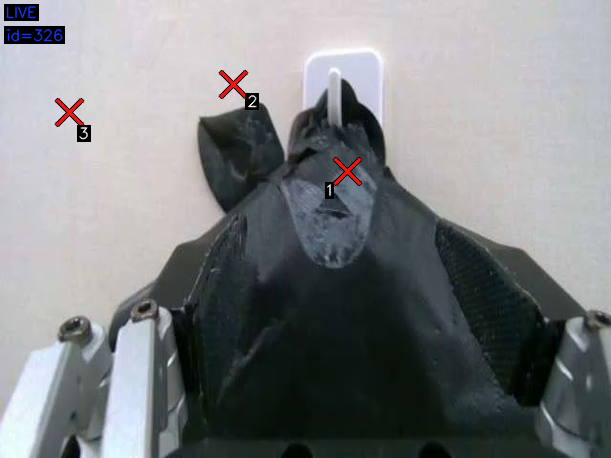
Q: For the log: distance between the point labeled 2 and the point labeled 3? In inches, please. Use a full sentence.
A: distance from the point labeled 2 to the point labeled 3 is roughly 6 inches
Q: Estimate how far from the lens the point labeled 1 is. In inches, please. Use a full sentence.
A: From the viewpoint of this photo, the point labeled 1 is 5 inches away.
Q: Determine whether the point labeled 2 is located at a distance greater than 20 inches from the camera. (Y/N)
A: N.
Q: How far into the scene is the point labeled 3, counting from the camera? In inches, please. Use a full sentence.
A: The z-distance from the camera to the point labeled 3 is 10 inches.
